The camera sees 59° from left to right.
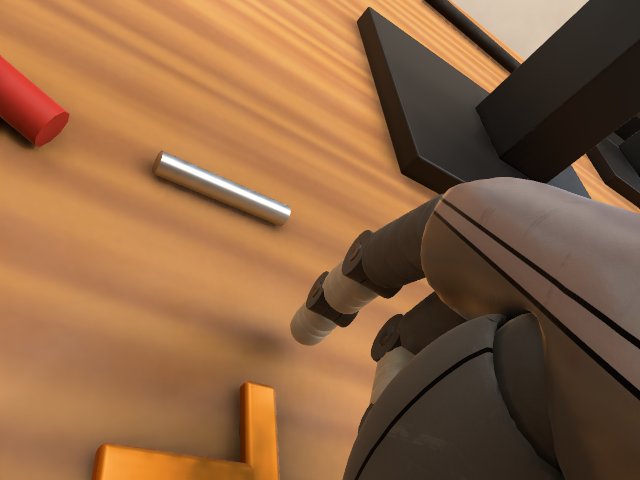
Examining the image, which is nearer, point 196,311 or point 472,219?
point 472,219

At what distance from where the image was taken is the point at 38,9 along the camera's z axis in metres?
0.238

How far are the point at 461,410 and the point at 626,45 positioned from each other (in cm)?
40.1

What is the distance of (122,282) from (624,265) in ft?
0.507

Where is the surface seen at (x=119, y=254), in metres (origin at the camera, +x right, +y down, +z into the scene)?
(-0.067, 0.005, 0.188)

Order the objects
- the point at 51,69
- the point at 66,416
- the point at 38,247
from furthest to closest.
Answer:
the point at 51,69, the point at 38,247, the point at 66,416

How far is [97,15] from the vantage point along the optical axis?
261mm

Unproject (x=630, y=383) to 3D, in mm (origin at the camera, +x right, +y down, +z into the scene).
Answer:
(31, 14, 55)

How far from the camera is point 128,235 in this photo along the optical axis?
195mm

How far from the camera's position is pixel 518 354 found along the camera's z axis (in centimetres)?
7.4

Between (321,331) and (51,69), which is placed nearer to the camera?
(321,331)

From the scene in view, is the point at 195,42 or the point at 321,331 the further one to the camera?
the point at 195,42

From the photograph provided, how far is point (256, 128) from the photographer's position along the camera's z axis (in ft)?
0.946

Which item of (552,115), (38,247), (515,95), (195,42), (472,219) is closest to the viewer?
(472,219)

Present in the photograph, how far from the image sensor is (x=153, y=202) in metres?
0.212

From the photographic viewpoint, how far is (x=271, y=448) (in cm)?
17.3

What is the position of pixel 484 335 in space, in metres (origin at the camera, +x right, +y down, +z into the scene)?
(0.023, 0.013, 0.078)

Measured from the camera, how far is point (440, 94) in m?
0.457

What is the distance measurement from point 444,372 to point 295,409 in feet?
0.418

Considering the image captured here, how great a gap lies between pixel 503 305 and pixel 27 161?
0.546ft

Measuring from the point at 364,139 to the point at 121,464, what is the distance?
26.2 cm

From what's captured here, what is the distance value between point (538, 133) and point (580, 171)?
0.295m

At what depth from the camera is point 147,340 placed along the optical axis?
17.5 centimetres
